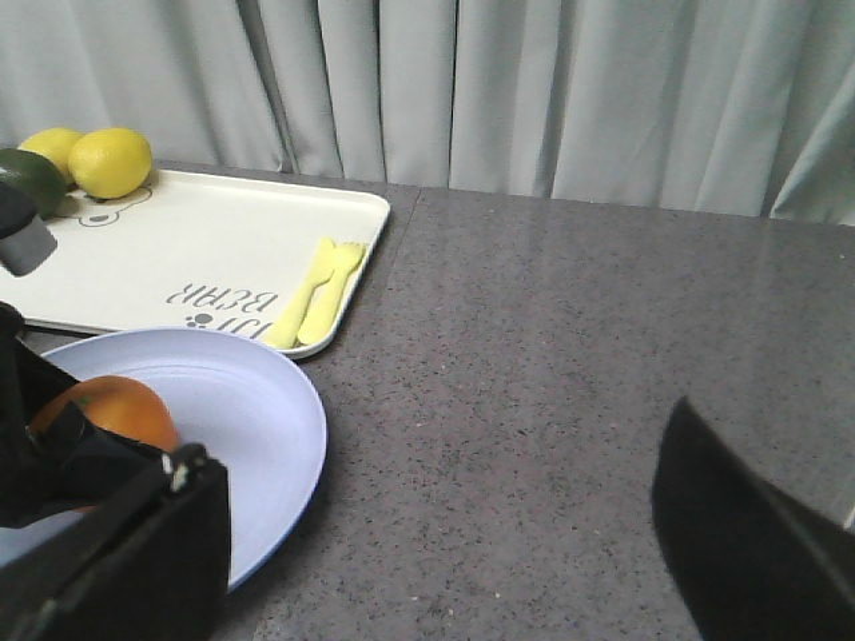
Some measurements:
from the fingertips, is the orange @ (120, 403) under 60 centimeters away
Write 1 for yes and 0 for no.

1

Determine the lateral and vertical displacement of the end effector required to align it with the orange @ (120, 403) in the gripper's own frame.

16.6 centimeters to the left; 10.3 centimeters down

